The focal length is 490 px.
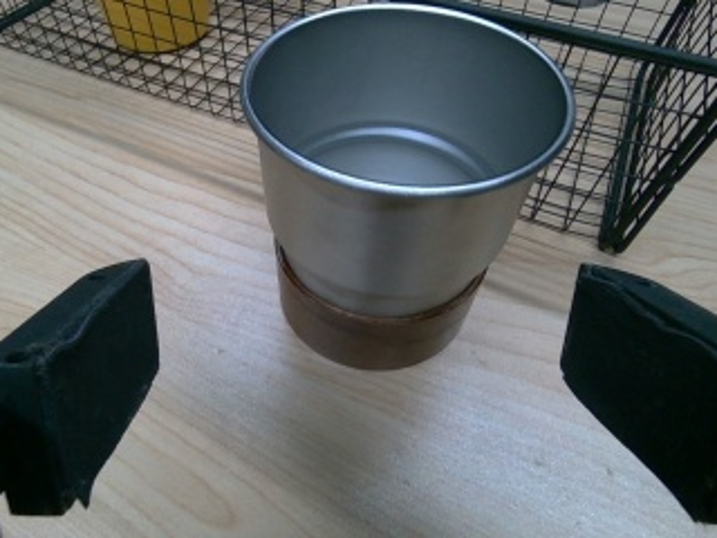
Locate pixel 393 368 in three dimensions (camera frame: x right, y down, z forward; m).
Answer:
(0.011, 0.033, 0.162)

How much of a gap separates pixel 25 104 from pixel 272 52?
7.57 inches

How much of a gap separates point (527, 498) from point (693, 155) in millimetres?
114

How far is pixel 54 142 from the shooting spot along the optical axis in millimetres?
222

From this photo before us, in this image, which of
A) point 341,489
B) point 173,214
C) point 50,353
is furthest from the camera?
point 173,214

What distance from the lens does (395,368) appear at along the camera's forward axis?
0.162 metres

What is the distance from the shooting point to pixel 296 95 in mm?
142

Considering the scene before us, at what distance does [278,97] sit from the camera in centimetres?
13.4

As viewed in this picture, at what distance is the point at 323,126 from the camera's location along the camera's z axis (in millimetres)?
158

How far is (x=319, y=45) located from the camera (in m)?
0.138

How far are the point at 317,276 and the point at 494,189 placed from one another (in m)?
0.053

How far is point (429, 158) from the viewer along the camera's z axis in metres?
0.166

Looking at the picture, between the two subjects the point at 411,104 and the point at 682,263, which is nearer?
the point at 411,104

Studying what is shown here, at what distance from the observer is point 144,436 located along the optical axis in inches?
5.66

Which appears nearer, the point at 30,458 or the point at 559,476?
the point at 30,458

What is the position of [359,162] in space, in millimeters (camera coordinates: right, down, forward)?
(0, -36, 164)

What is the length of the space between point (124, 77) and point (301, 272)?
0.644 ft

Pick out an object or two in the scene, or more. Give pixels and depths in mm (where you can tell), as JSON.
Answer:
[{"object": "brushed-metal cup", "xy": [408, 158], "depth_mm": 166}, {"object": "black wire basket", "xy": [671, 101]}]
